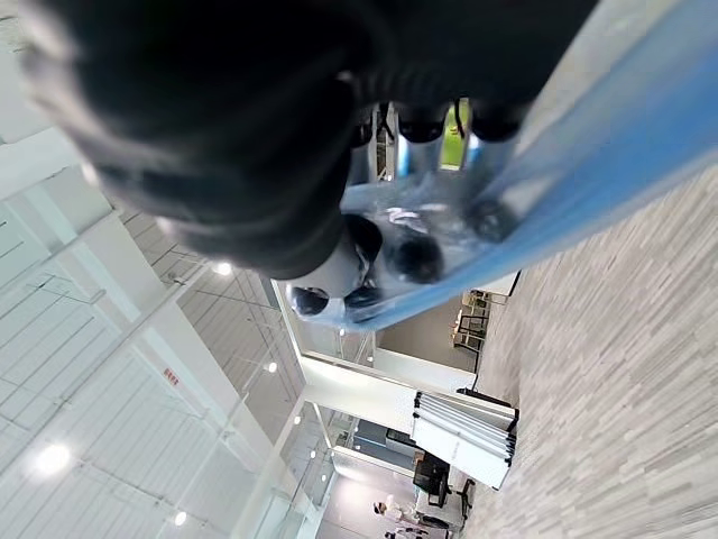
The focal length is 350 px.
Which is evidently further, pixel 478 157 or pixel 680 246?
pixel 680 246

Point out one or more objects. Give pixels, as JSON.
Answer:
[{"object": "bag", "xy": [585, 170]}]

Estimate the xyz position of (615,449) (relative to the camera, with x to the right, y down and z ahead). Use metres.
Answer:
(1.117, 0.673, 1.443)

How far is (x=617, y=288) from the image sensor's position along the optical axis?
176.9 centimetres

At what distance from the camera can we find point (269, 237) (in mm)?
58

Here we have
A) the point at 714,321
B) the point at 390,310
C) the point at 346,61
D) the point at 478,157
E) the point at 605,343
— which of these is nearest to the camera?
the point at 346,61

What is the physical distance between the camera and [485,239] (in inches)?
3.48

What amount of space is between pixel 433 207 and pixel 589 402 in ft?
7.01

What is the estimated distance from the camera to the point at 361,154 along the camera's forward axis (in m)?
0.13

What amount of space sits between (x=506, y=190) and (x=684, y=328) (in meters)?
1.65

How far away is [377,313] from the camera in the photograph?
101 millimetres

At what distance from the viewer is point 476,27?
0.05 metres

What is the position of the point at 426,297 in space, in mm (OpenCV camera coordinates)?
(26, 3, 108)

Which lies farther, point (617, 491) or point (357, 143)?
point (617, 491)

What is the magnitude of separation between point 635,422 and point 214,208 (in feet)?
5.99

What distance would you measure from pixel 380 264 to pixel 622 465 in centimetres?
182.3

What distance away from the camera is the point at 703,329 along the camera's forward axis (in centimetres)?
113.6

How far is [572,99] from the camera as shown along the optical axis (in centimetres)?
5.6
